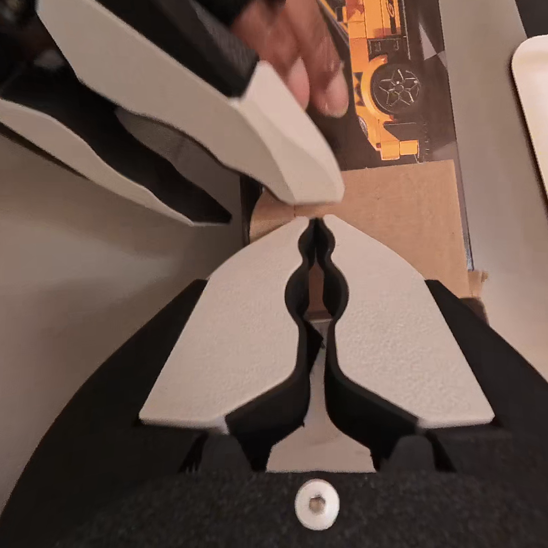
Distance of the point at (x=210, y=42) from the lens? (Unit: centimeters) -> 7.4
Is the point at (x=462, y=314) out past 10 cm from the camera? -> No.
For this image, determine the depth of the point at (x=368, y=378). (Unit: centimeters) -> 7.1
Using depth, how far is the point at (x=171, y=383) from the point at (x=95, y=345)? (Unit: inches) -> 9.7
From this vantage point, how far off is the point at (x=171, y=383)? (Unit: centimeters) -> 7.5
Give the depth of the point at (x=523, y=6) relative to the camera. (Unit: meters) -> 0.283
